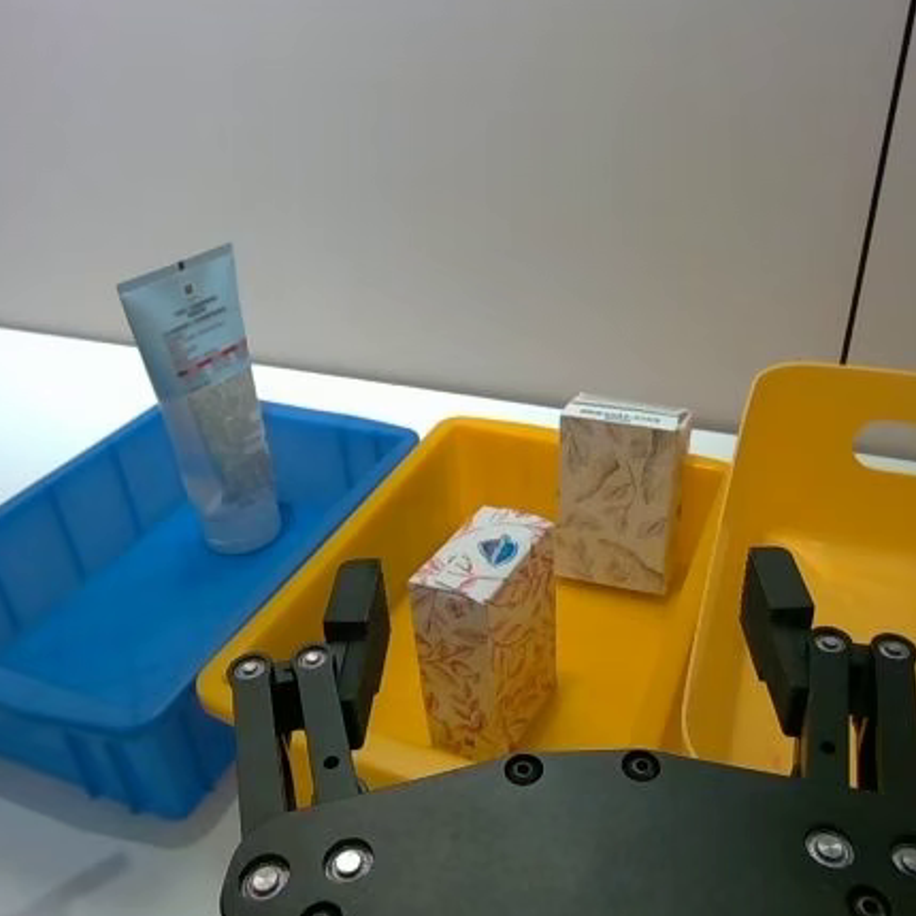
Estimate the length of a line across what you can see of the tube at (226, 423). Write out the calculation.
Actual size ≈ 17.0 cm
Edges: (173, 264), (266, 543)
Size in the image = √((266 − 173)² + (543 − 264)²) = 294 px
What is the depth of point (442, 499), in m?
0.504
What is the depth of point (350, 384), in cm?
71.5
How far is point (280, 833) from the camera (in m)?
0.112
